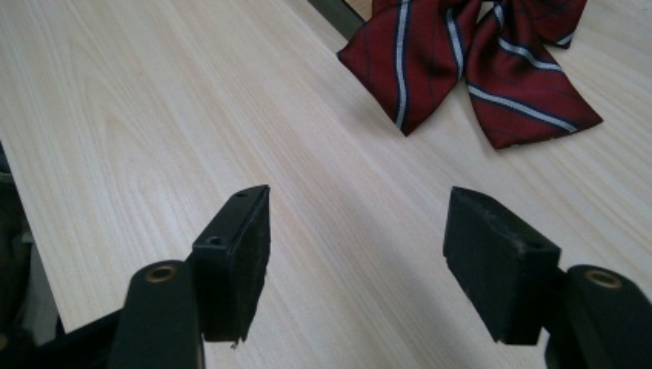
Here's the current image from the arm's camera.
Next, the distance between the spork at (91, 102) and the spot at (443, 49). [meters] I don't see any spork in this image.
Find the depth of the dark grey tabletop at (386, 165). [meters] I don't see the dark grey tabletop anywhere in the frame.
